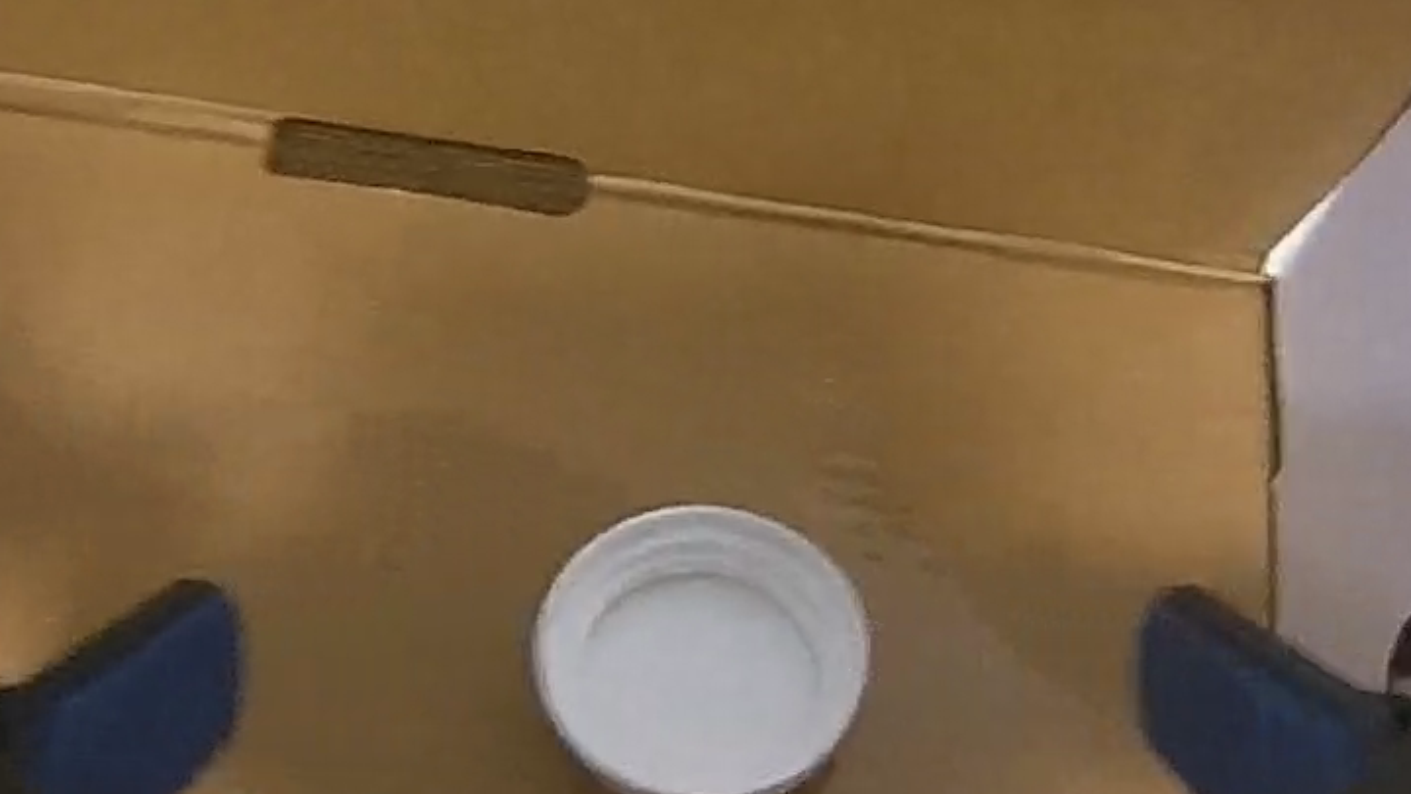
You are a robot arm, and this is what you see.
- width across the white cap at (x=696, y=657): 4.3 centimeters
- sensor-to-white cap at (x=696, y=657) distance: 18.3 centimeters
